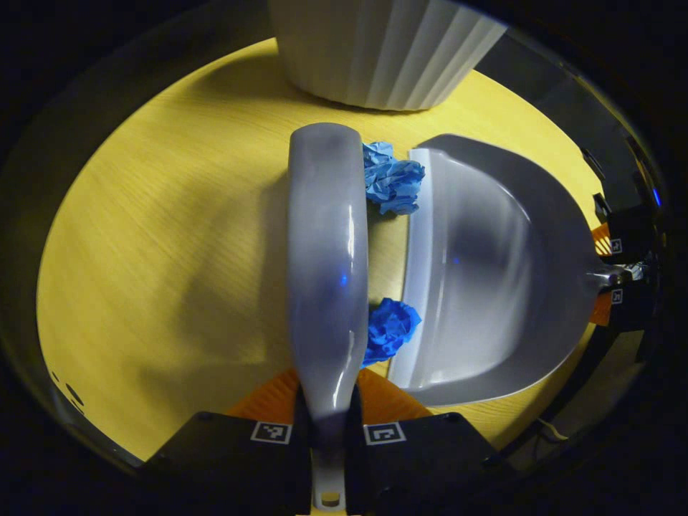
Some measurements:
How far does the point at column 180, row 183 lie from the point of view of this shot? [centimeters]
14.6 cm
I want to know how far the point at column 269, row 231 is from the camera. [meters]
0.148 m
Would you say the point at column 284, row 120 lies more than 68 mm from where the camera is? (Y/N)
Y
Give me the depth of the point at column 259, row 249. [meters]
0.144 m
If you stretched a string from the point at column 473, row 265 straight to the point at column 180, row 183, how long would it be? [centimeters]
25.0 cm
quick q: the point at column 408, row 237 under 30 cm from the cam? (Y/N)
Y
